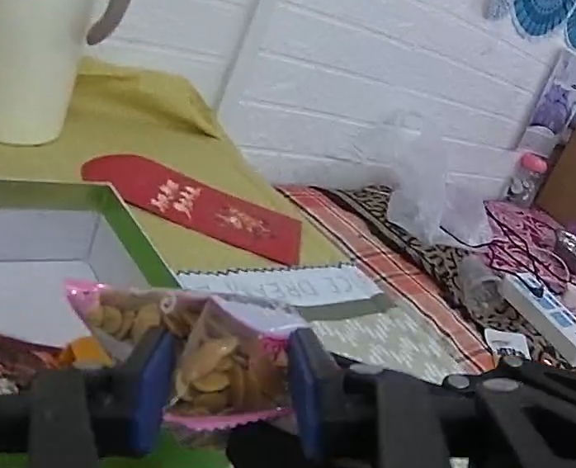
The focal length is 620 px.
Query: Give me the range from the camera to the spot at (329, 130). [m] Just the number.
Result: 1.004
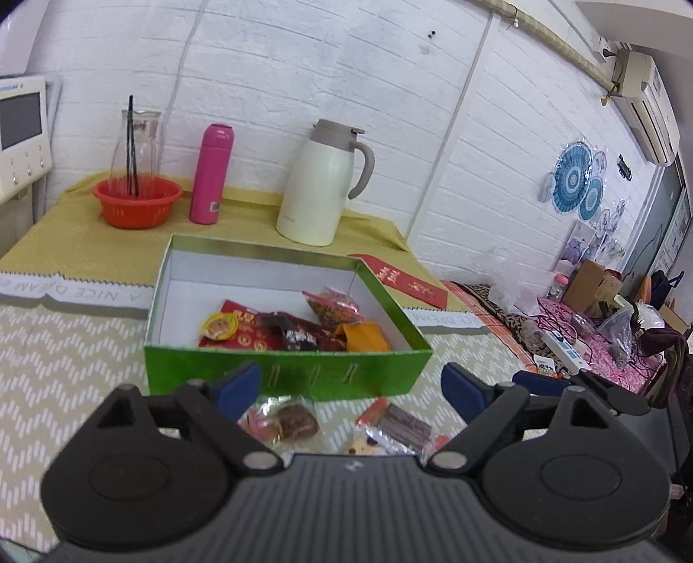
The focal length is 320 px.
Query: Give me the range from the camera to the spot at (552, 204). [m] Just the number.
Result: 1.066
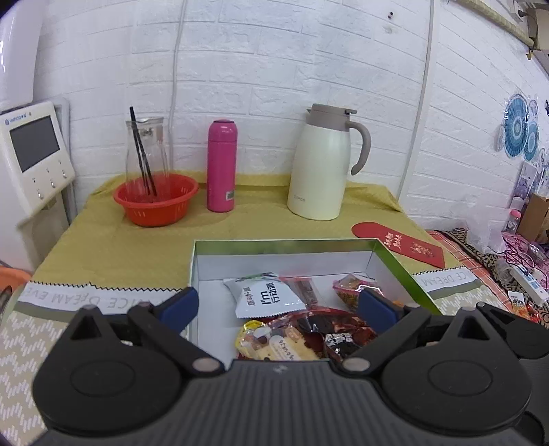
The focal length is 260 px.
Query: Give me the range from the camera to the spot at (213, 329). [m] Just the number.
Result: 0.280
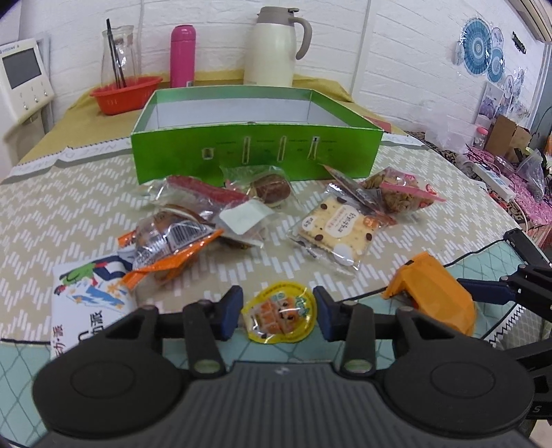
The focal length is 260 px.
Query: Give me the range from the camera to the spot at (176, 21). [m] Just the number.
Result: 0.461
